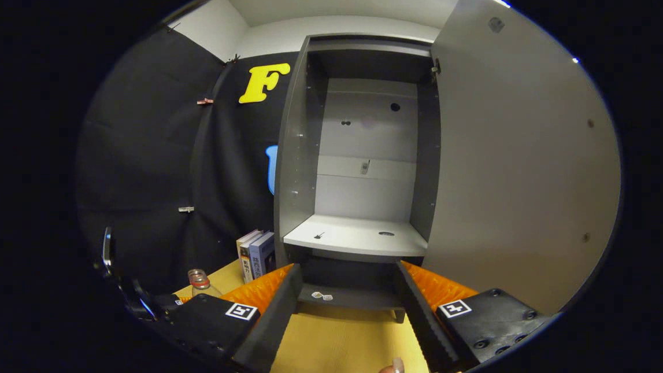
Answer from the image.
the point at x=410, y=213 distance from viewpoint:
62 cm.
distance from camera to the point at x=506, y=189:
16 cm.
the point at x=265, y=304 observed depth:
8 cm.
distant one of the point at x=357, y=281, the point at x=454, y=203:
The point at x=357, y=281.
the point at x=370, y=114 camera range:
65 cm.
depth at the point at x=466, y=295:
7 cm.
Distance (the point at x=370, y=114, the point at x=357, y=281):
67 cm.
